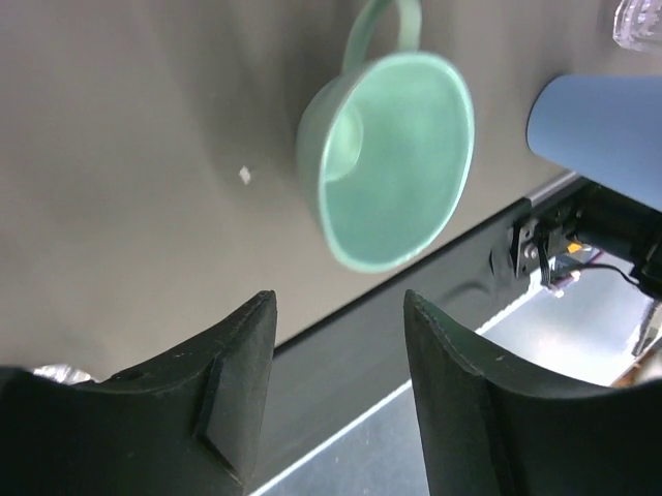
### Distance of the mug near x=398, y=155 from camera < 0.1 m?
No

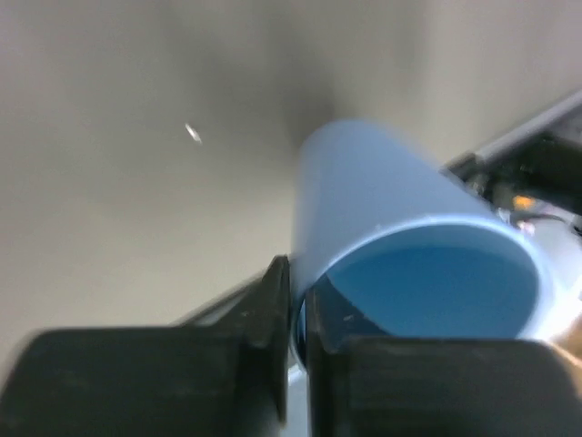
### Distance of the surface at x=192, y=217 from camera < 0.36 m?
Yes

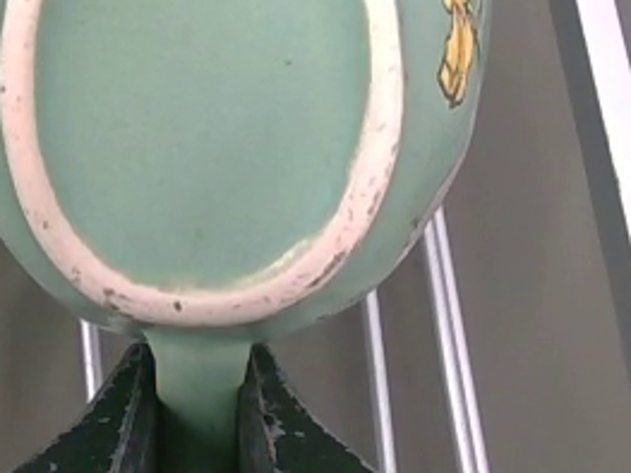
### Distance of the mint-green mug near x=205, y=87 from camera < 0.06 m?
No

